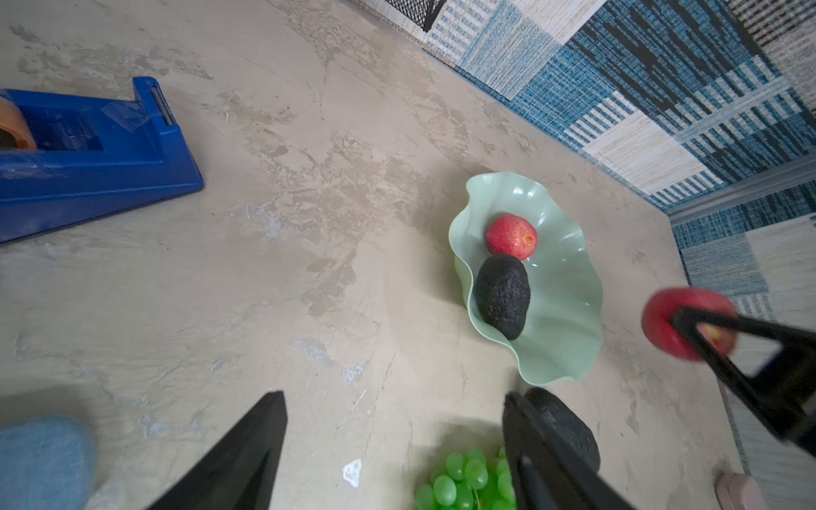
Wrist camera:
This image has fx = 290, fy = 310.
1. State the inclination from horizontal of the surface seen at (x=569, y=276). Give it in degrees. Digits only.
58
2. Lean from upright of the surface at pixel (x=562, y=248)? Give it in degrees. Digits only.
32
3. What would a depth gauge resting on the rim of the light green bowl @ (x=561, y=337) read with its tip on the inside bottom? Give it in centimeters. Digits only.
5.9
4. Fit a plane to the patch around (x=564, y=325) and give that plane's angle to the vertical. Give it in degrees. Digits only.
30
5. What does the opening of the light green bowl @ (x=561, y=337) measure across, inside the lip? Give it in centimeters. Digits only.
21.1
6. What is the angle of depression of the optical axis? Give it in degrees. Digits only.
55
